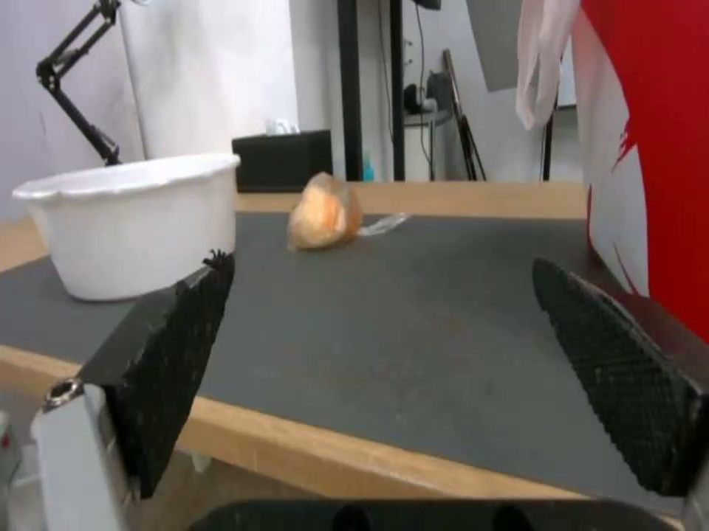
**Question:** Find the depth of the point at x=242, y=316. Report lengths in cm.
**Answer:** Roughly 36.6 centimeters.

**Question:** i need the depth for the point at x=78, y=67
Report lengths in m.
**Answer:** 1.062 meters from the camera.

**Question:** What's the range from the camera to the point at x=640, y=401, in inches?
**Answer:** Roughly 3.1 inches from the viewpoint.

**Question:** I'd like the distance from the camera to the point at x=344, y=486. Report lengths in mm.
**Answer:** The point at x=344, y=486 sits about 231 millimeters away.

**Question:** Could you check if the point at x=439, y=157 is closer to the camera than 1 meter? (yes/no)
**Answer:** No.

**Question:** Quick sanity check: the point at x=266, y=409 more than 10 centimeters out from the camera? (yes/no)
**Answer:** Yes.

